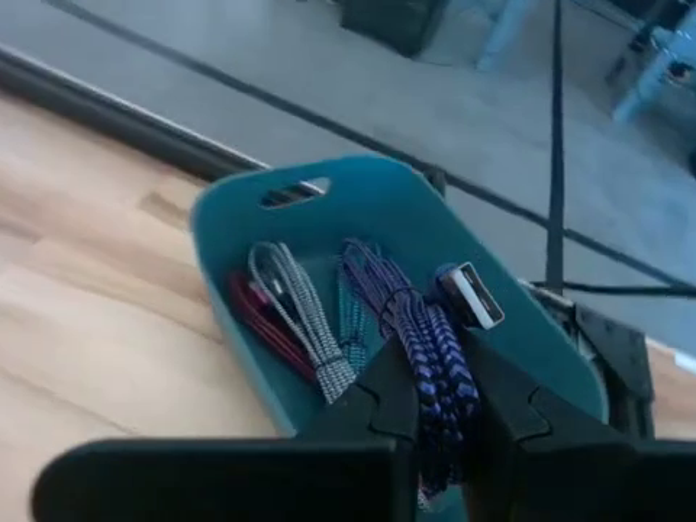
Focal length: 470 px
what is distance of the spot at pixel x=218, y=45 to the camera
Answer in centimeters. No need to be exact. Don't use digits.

two hundred twenty-one centimetres

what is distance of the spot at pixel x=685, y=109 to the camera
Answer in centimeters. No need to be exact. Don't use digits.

three hundred eighteen centimetres

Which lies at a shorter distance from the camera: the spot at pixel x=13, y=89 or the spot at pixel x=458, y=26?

the spot at pixel x=13, y=89

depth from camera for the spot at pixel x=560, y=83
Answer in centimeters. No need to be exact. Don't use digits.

three hundred five centimetres

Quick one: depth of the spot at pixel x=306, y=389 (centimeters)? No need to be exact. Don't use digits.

twenty-six centimetres

